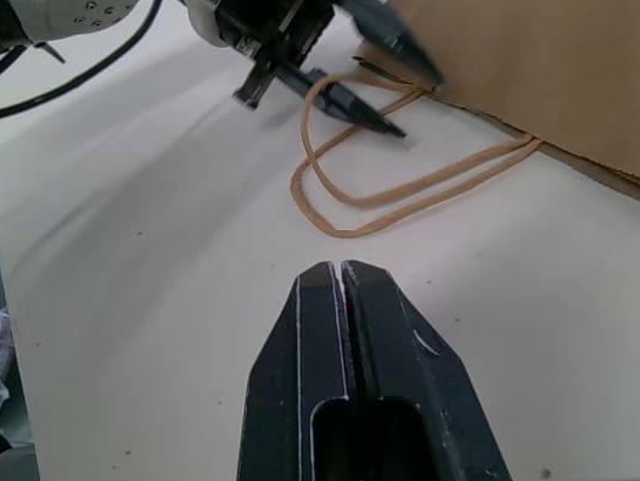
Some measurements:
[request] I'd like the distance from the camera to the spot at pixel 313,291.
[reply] 7.9 centimeters
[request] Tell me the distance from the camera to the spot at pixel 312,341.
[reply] 6.9 centimeters
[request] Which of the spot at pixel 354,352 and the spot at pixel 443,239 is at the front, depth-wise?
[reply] the spot at pixel 354,352
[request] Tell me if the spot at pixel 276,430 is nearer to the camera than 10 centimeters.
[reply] yes
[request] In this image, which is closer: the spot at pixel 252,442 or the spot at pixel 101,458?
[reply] the spot at pixel 252,442
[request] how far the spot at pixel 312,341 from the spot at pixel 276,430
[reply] 1.4 centimeters
